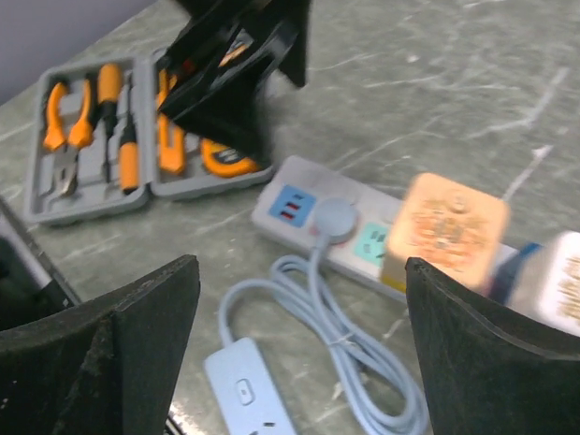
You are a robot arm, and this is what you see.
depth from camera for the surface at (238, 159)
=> roughly 0.401 m
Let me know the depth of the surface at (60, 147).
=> roughly 0.445 m
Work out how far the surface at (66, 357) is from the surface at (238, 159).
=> roughly 0.337 m
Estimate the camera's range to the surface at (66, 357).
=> roughly 0.075 m
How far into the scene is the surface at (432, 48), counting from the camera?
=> roughly 0.468 m
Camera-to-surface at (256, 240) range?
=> roughly 0.394 m
